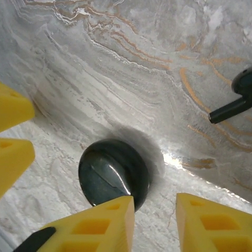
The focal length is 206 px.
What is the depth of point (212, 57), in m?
0.097
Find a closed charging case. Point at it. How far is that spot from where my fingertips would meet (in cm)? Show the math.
Where the fingertips would meet: at (154, 203), depth ≈ 9.3 cm
Closed charging case: at (114, 173), depth ≈ 11.6 cm
Forward = object depth - fingertip depth = 11.6 - 9.3 = 2.3 cm
Right of the fingertips ≈ -2.3 cm
Down from the fingertips ≈ -0.9 cm
Straight-line distance = sqrt(forward^2 + right^2 + down^2) = sqrt(2.3^2 + (-2.3)^2 + (-0.9)^2) = 3.4 cm
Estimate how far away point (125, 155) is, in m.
0.118
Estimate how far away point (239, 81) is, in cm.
8.0
